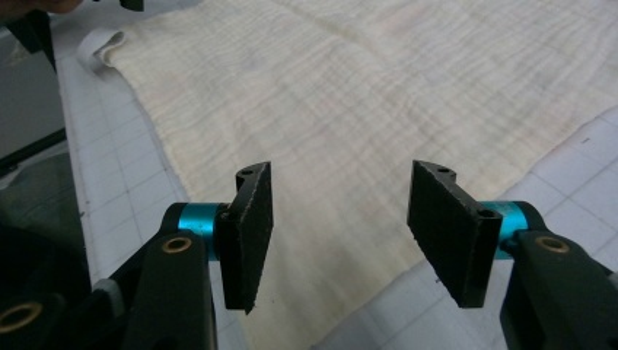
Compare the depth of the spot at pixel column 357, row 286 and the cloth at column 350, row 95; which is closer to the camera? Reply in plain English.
The spot at pixel column 357, row 286, by the look of it.

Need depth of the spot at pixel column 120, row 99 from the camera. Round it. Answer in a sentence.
It's roughly 23 cm from the lens.

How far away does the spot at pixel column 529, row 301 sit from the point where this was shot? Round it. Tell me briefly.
6 cm or so.

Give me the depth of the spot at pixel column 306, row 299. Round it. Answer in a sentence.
It's about 12 cm away.

